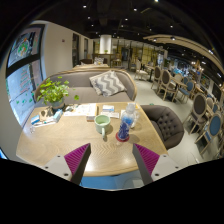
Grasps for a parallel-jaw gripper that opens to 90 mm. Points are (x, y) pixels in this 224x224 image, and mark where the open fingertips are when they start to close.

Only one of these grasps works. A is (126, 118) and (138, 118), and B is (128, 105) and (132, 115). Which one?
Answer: B

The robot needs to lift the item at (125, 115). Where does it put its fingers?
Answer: [[122, 106], [137, 114]]

